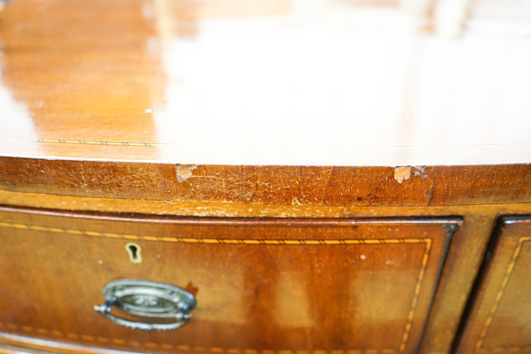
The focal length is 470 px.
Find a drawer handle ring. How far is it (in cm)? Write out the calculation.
Pixel: (147, 303)
Edges: (95, 305), (193, 309)
Span in pixels = √((193 − 95)² + (309 − 305)²) = 98 px
Real span ≈ 8.4 cm
Depth = focal length × real span ÷ span in pixels = 470 × 8.4 ÷ 98 = 40.3 cm
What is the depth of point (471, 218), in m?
0.361
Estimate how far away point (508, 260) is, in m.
0.373
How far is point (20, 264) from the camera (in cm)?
40.8
